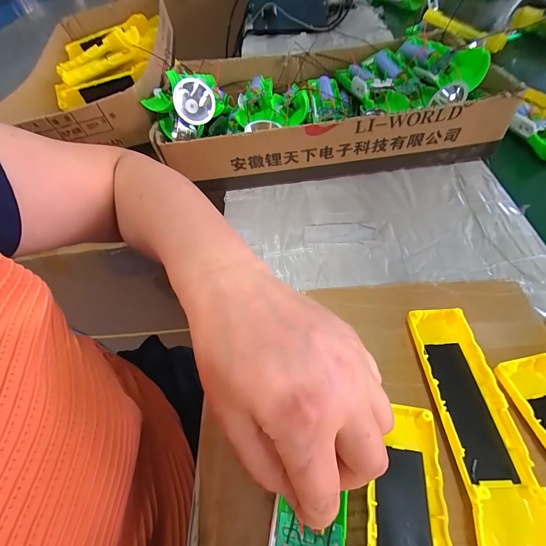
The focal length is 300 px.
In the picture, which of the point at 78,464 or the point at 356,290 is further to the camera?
the point at 356,290

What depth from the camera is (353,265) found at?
0.31 meters

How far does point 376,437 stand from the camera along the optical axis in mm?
138

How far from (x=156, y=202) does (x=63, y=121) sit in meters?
0.23

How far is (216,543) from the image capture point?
7.35 inches

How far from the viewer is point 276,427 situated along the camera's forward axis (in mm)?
126

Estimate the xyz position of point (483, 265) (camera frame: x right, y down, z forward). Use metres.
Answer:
(0.209, -0.007, 0.297)

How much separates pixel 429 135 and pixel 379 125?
6.6 centimetres

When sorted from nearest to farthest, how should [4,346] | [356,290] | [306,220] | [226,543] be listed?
[4,346] < [226,543] < [356,290] < [306,220]

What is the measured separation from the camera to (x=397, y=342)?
9.87 inches

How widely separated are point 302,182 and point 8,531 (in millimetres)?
381

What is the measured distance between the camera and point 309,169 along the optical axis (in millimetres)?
374

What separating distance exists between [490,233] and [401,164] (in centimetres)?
13.4

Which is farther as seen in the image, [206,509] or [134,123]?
[134,123]

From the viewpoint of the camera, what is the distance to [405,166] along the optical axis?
0.39 metres

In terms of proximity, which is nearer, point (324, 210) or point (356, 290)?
point (356, 290)

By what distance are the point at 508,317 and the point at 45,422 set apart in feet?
1.11

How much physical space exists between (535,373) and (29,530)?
32.0 cm

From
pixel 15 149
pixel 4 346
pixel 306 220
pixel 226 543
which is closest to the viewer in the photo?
pixel 4 346

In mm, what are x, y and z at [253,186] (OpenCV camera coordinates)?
(-25, -114, 391)

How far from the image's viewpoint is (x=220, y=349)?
0.471ft

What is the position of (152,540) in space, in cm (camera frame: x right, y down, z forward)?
(-8.8, 19.6, 21.9)

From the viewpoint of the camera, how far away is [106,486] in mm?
174
